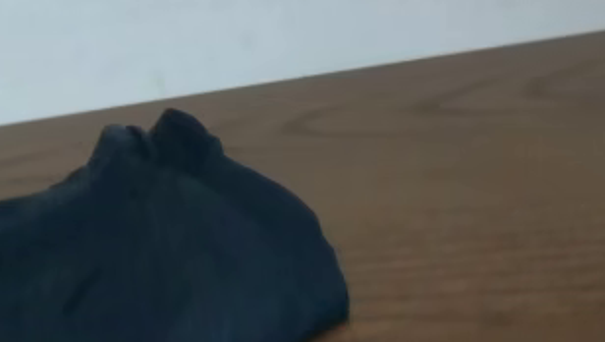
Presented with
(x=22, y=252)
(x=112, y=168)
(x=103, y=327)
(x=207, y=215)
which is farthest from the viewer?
(x=112, y=168)

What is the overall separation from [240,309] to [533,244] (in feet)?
0.607

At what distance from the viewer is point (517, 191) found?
42.3cm

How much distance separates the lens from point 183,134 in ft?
1.443

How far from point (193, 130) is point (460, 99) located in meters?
0.233

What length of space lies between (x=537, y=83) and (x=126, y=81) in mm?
370

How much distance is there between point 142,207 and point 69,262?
0.167 feet

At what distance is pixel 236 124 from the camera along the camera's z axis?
0.548 metres

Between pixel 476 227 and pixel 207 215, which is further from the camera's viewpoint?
pixel 476 227

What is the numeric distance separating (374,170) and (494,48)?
240 millimetres

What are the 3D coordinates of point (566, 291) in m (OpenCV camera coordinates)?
(0.137, 0.063, 0.341)

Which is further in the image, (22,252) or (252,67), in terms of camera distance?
(252,67)

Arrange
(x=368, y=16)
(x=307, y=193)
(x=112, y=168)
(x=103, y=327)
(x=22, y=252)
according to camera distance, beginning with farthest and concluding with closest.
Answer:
(x=368, y=16) → (x=307, y=193) → (x=112, y=168) → (x=22, y=252) → (x=103, y=327)

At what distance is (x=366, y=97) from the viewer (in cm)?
56.9

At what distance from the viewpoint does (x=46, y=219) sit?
0.396m

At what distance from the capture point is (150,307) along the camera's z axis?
0.957 feet

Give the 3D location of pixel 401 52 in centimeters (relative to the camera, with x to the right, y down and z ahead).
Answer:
(9.4, -11.4, 62.4)

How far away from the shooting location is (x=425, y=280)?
35.9 centimetres

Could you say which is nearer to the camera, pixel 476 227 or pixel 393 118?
pixel 476 227

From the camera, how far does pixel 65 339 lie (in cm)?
28.4

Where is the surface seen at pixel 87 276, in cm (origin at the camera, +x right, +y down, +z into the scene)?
(-11.5, 5.6, 33.2)

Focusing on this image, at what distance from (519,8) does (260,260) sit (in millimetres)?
429

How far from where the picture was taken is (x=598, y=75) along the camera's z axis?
0.553 metres
